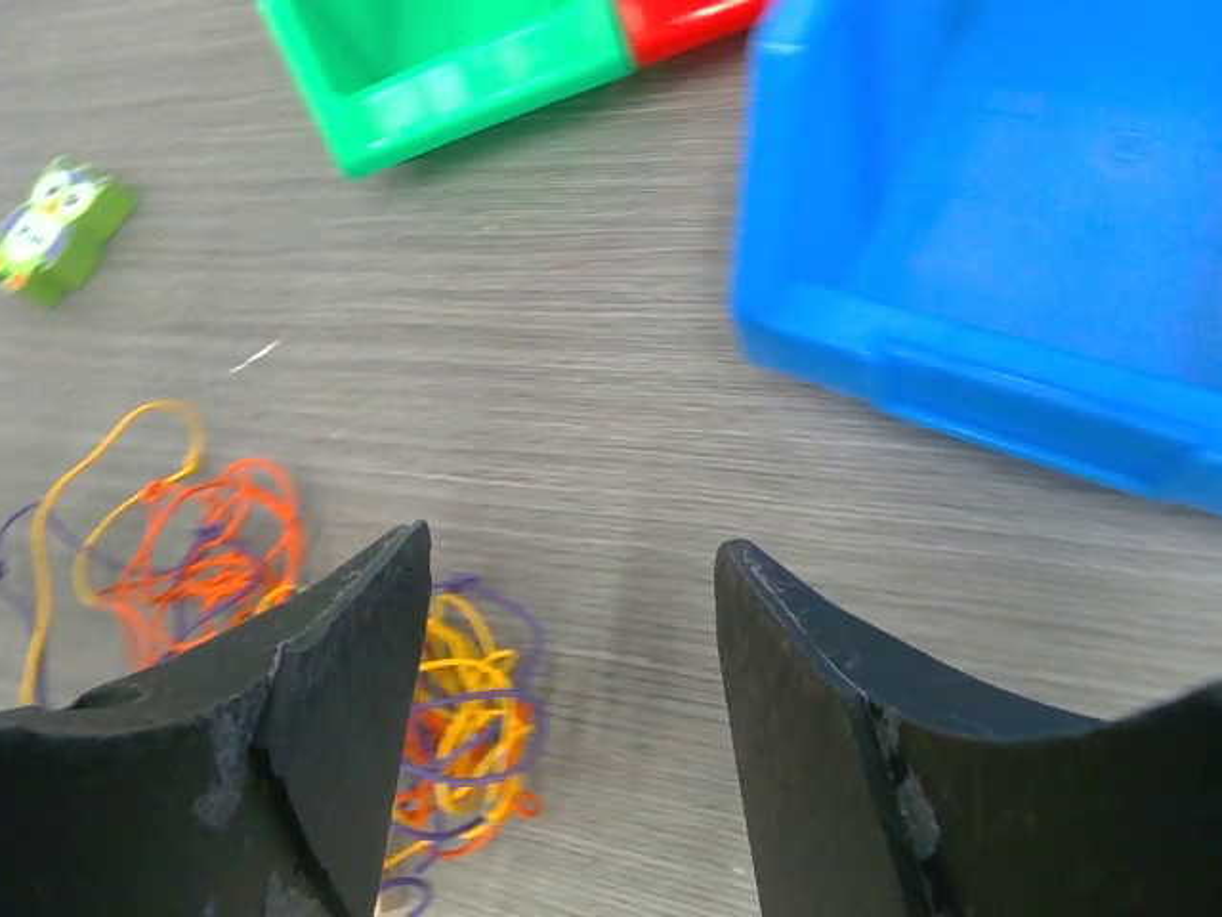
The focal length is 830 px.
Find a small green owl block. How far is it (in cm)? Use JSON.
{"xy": [48, 237], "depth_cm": 38.8}
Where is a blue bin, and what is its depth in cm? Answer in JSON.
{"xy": [1066, 205], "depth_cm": 25.5}
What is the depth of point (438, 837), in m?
0.250
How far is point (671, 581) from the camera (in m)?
0.256
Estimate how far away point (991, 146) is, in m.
0.270
